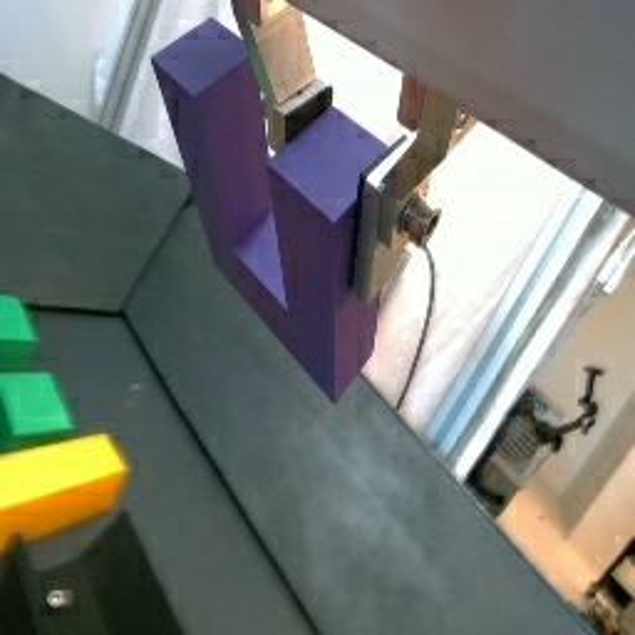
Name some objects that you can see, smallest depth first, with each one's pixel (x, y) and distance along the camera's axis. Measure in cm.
1. black plastic part: [112, 586]; 29.0 cm
2. yellow block: [53, 487]; 29.2 cm
3. green block: [33, 412]; 33.5 cm

